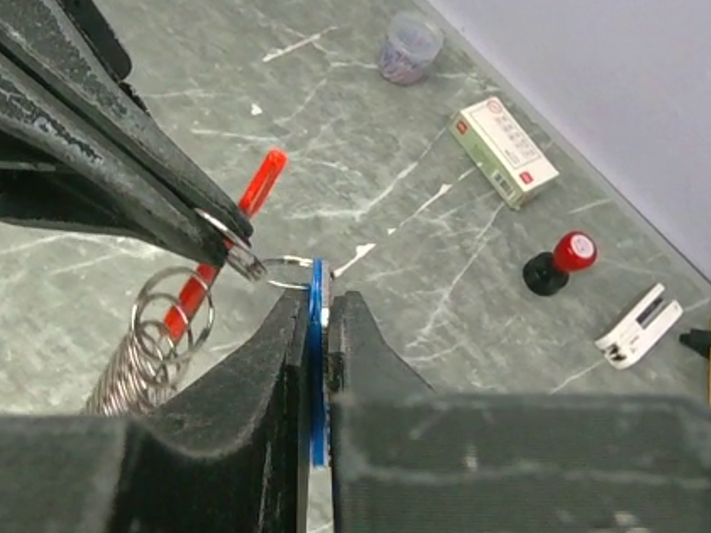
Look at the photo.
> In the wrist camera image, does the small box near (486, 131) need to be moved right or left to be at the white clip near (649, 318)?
Right
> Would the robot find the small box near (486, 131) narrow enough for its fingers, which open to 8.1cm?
Yep
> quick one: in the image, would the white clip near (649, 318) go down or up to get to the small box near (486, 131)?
Up
